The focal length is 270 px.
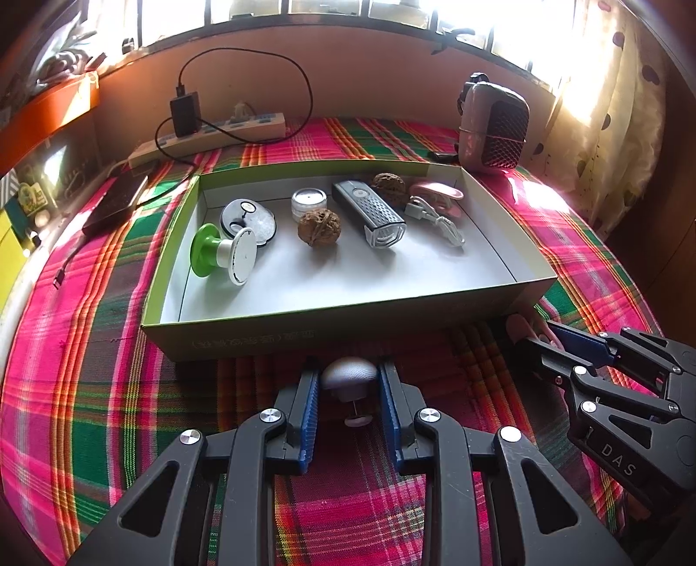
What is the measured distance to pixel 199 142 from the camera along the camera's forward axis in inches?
11.59

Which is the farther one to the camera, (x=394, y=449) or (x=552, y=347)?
(x=552, y=347)

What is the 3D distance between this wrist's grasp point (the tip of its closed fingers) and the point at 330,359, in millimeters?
9

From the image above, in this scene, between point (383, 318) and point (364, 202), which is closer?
point (383, 318)

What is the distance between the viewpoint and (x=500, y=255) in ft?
0.635

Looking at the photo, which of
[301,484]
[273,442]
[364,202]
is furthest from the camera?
[364,202]

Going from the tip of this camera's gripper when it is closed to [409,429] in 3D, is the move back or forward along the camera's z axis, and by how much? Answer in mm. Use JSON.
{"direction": "back", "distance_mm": 58}

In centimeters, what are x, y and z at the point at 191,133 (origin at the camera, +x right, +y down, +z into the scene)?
(-23.6, -24.3, 29.8)

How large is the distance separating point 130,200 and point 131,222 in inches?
1.08

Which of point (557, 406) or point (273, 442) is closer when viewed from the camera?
point (273, 442)

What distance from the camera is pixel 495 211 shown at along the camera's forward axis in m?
0.191

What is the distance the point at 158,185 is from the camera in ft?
0.793

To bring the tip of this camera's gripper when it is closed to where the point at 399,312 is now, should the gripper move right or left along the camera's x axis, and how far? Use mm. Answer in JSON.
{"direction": "right", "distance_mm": 24}

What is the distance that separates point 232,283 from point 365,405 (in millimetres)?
107

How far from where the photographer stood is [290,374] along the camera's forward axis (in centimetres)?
12.6

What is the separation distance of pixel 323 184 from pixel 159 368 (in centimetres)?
18.5

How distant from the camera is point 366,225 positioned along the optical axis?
17.2 centimetres

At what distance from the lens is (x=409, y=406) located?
84 mm

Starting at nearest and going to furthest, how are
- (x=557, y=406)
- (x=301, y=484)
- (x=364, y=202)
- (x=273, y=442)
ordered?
(x=273, y=442) → (x=301, y=484) → (x=557, y=406) → (x=364, y=202)

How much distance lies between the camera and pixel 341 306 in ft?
0.356

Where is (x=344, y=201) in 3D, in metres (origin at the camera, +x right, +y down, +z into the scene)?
(-0.003, -0.070, 0.191)

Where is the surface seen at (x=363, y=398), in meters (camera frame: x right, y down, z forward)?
(0.007, 0.044, 0.109)

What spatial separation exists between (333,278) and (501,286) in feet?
0.325

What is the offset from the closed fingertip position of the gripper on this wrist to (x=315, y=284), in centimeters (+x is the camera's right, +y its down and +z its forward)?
(-1.9, -4.2, 3.1)

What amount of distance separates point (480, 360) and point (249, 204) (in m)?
0.184

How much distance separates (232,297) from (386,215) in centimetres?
11.1

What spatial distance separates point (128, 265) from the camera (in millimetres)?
162
